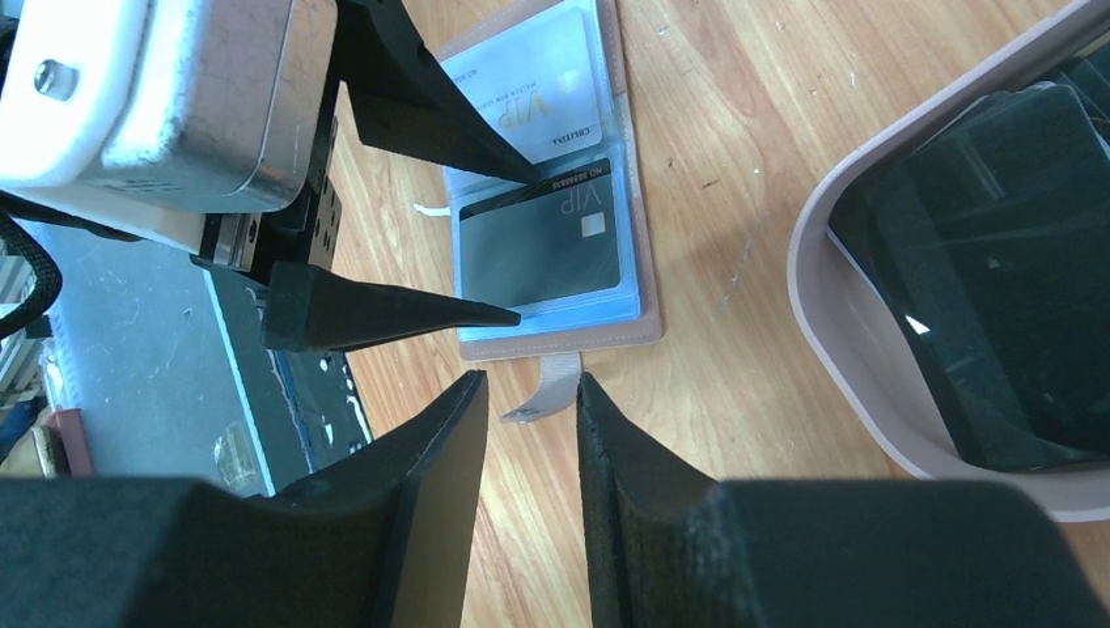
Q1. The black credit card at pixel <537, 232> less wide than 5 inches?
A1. yes

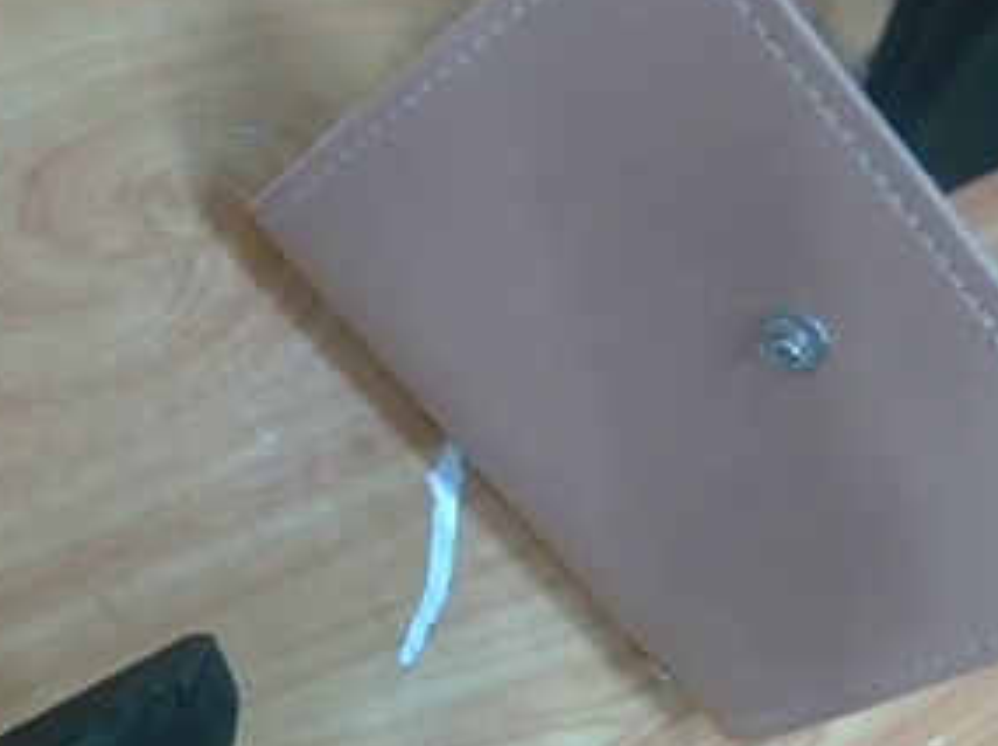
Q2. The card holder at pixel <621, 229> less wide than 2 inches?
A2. no

